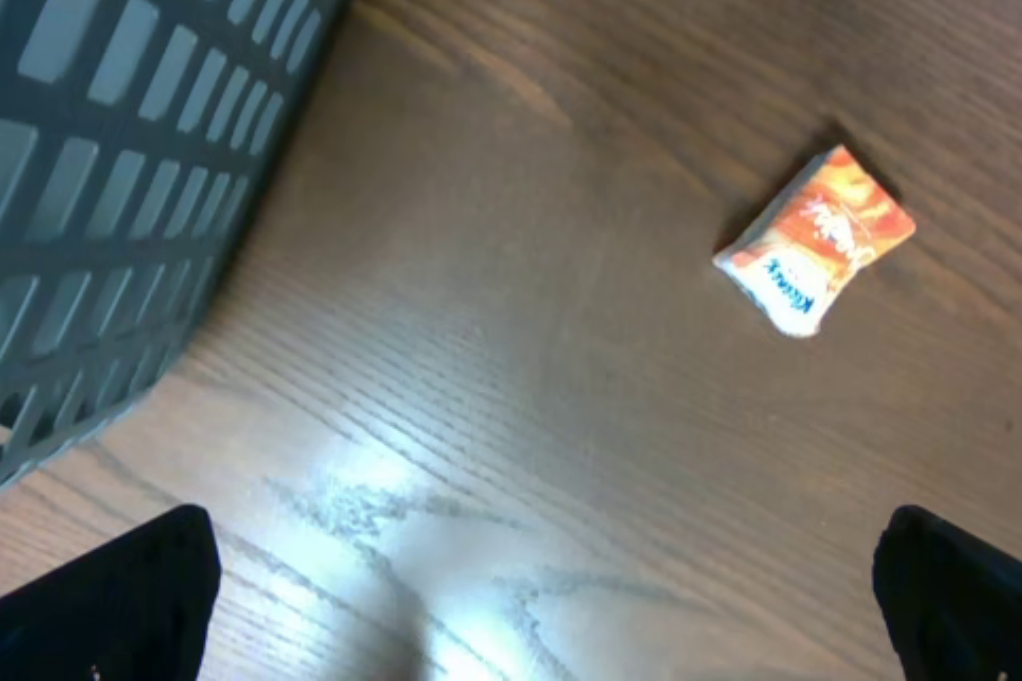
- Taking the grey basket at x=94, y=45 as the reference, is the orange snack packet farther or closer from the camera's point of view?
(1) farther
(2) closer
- (1)
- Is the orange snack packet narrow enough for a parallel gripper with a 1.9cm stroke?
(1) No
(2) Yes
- (1)
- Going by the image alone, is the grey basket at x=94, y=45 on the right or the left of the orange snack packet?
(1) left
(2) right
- (1)
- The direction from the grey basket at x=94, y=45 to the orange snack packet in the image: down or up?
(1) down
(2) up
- (1)
